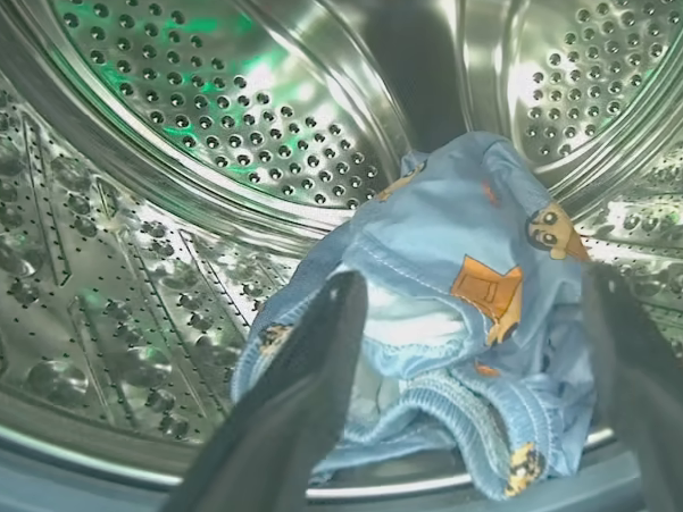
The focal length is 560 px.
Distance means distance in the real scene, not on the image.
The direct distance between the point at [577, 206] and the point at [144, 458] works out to 0.333 m.
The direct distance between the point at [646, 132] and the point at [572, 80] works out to 0.071 m.
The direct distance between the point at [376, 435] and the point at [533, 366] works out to 0.060 m.
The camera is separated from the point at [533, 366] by 0.202 m.
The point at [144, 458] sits 0.217 m from the camera.
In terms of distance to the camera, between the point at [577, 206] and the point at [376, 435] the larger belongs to the point at [577, 206].
